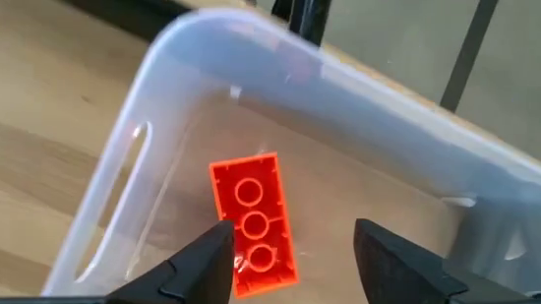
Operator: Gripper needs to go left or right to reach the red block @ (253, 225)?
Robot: Left, that's it.
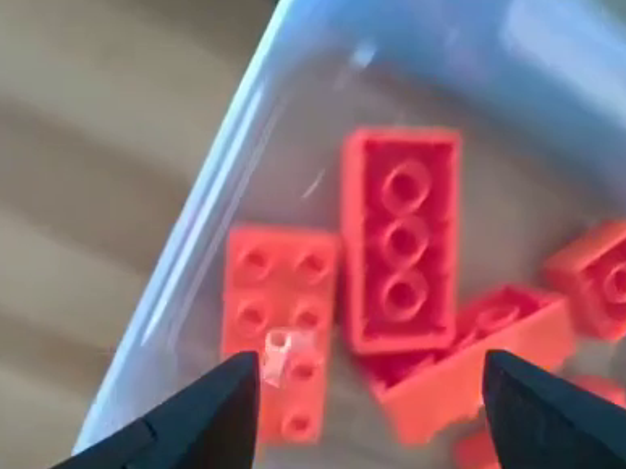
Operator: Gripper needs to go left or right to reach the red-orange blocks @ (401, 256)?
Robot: Right, that's it.
